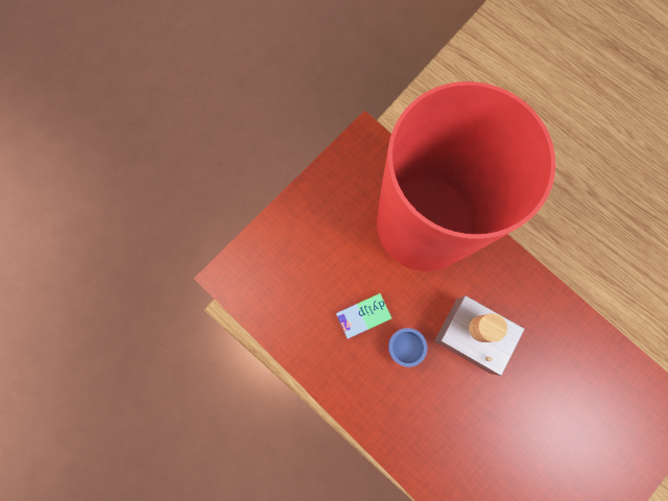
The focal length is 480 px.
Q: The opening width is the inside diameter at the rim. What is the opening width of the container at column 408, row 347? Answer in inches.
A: 1.4 in
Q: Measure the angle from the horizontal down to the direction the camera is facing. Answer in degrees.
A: 79 deg
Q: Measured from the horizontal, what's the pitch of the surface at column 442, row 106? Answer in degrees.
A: 88 deg
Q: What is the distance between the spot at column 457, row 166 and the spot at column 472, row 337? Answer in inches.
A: 7.5 in
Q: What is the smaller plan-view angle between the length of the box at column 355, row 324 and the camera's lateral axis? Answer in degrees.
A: 24 deg
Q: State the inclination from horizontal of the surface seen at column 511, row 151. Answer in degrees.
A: 88 deg
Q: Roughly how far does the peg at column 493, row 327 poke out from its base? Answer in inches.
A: 1.5 in
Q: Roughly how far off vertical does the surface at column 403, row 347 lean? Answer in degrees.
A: 90 deg
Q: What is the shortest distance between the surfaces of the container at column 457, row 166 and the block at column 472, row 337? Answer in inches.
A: 1.5 in
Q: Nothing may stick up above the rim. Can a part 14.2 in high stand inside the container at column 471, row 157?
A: No
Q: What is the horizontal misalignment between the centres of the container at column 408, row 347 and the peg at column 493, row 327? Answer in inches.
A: 3.2 in
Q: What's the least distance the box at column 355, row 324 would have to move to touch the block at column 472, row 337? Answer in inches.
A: 2.2 in
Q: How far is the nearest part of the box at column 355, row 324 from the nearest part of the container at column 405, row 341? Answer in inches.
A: 0.6 in
